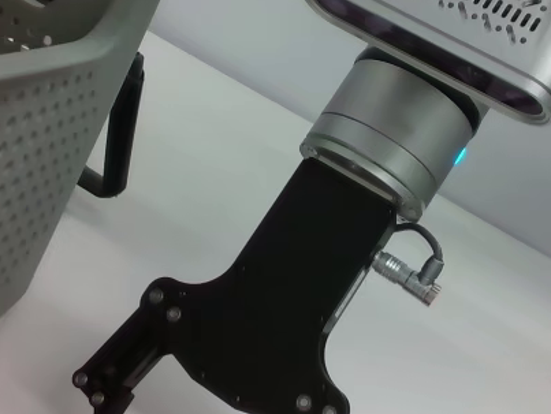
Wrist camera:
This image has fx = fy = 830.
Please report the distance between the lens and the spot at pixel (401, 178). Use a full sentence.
The image puts the spot at pixel (401, 178) at a depth of 31.1 centimeters.
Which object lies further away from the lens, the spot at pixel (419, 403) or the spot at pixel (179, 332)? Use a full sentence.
Of the spot at pixel (419, 403) and the spot at pixel (179, 332), the one farther from the camera is the spot at pixel (419, 403).
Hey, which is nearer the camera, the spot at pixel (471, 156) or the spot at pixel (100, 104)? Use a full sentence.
Of the spot at pixel (471, 156) and the spot at pixel (100, 104), the one in front from the camera's view is the spot at pixel (100, 104).
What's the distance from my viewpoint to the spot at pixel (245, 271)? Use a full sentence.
The spot at pixel (245, 271) appears at a camera distance of 31.6 centimeters.
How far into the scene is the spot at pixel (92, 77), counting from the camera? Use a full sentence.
The spot at pixel (92, 77) appears at a camera distance of 32.9 centimeters.
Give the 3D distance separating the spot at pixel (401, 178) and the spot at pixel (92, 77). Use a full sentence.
The distance of the spot at pixel (401, 178) from the spot at pixel (92, 77) is about 12.7 centimeters.
